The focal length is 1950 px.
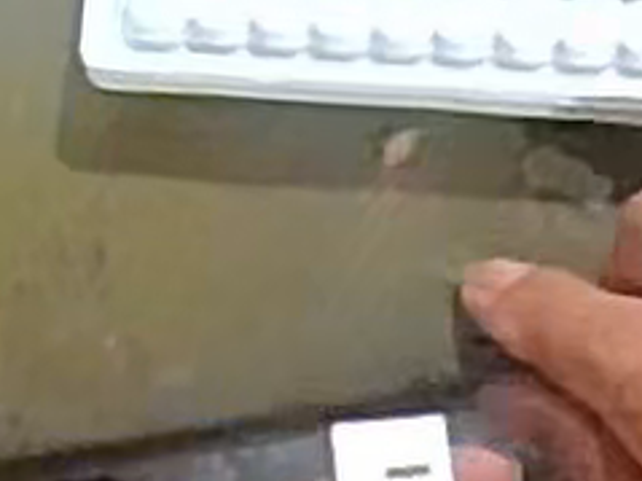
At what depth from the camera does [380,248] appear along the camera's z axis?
0.366 metres

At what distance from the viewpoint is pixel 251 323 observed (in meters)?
0.361

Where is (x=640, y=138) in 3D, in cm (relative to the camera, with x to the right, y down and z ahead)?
(6.1, -1.9, 36.7)

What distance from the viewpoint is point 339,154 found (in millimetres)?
370

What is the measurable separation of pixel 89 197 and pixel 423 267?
6.4 centimetres

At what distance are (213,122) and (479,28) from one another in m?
0.053

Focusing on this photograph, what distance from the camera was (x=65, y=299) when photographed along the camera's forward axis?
0.363m

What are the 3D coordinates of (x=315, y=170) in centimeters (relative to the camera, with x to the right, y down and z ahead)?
(-0.1, -1.3, 36.9)

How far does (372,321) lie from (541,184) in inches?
1.64

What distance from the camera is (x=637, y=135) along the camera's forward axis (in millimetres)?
367

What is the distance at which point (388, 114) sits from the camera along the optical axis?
0.372 meters

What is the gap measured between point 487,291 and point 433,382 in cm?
2.1

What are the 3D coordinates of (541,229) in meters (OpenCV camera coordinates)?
(0.042, -0.002, 0.367)

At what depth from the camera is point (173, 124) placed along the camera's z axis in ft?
1.209

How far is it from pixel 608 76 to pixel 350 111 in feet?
0.162

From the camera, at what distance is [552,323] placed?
0.332 meters

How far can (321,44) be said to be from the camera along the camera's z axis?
0.366 metres
